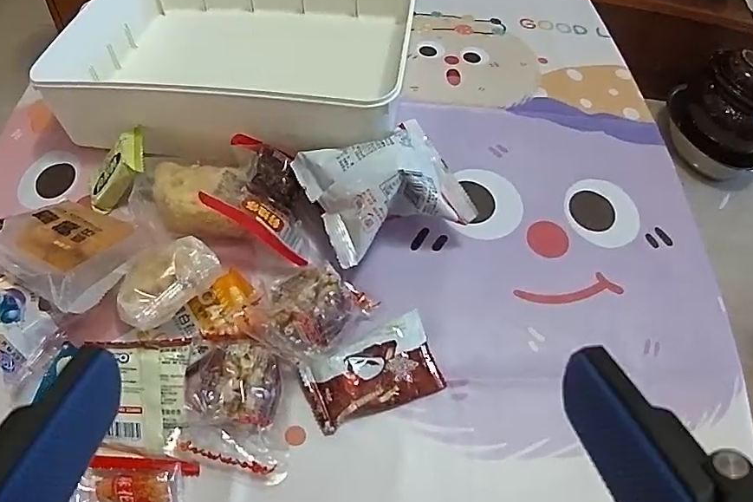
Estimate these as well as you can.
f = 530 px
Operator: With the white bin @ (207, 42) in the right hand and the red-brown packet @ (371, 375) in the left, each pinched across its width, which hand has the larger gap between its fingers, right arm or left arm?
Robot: Right arm
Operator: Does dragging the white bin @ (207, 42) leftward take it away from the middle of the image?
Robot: Yes
